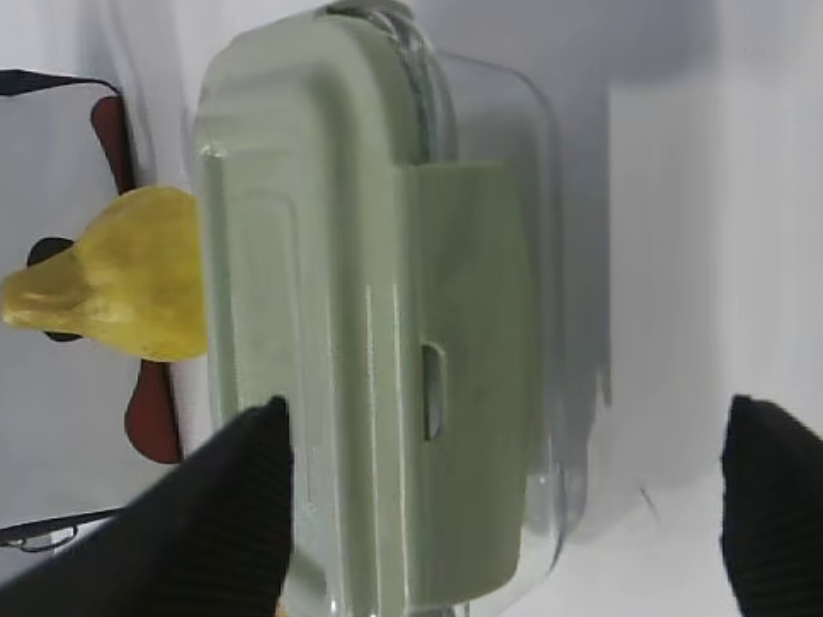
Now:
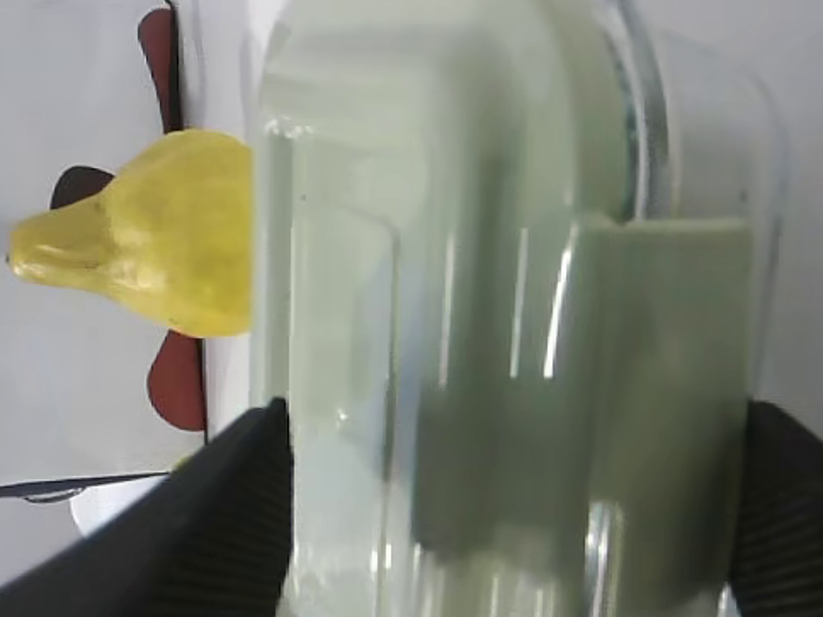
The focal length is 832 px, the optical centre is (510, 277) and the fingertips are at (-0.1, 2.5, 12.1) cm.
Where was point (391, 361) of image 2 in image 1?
[298, 290]
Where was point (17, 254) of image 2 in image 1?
[6, 303]
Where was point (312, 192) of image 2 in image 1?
[236, 194]
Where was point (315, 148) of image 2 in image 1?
[235, 161]
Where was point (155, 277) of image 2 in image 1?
[124, 309]
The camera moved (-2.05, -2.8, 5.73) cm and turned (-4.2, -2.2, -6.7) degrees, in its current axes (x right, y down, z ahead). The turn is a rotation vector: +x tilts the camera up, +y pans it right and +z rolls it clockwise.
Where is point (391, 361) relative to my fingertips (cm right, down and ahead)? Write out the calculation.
Same point in image 1: (298, 290)
Lens distortion: small
With the camera's turn undone = (298, 290) rotated by (4.2, 2.2, 6.7) degrees = (335, 206)
Shift in y = 206 - 361 = -155 px
Pixels from centre = 206 - 277 = -71 px
Depth = (focal length * move down - pixels from centre * move ahead) / shift = (832 * (-2.8) - (-71) * 5.73) / (-155) = (-2329.6 - (-406.83)) / (-155) = -1922.77 / (-155) = 12.4 cm
Right of the camera = (x - centre x) * depth / focal length = (391 - 510) * 12.4 / 832 = -1.8 cm
Down from the camera = (y - centre y) * depth / focal length = (361 - 277) * 12.4 / 832 = 1.3 cm
From the fingertips = (right, down, depth) - fingertips = (-1.8, 1.3, 12.4) - (-0.1, 2.5, 12.1) = (-1.7, -1.2, 0.3) cm
Would closing now pinch that exact spot? maybe
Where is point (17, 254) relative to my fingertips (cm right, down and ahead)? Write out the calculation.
Same point in image 1: (6, 303)
Lens distortion: small
With the camera's turn undone = (6, 303) rotated by (4.2, 2.2, 6.7) degrees = (51, 186)
Shift in y = 186 - 254 = -68 px
Pixels from centre = 186 - 277 = -91 px
Depth = (focal length * move down - pixels from centre * move ahead) / shift = (832 * (-2.8) - (-91) * 5.73) / (-68) = (-2329.6 - (-521.43)) / (-68) = -1808.17 / (-68) = 26.6 cm
Right of the camera: about -15.6 cm
Down from the camera: about -0.7 cm
From the fingertips = (right, down, depth) - fingertips = (-15.6, -0.7, 26.6) - (-0.1, 2.5, 12.1) = (-15.5, -3.2, 14.5) cm
Would closing now pinch that exact spot? no
